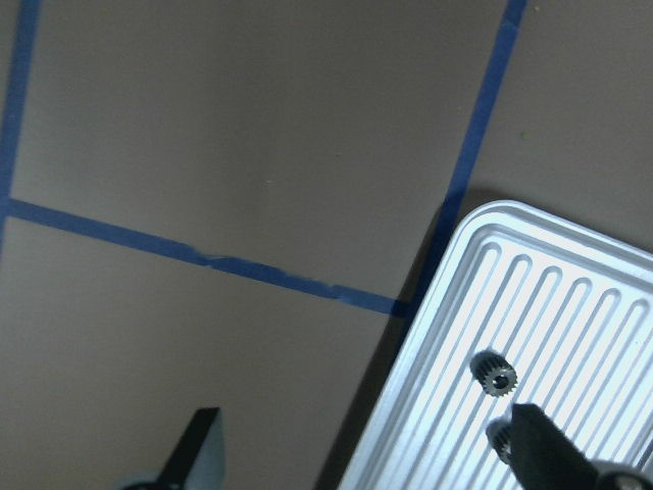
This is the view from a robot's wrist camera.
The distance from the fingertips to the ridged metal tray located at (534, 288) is 162 mm.
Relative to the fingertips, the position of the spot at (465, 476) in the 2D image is lower.
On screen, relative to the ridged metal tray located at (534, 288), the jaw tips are lower.
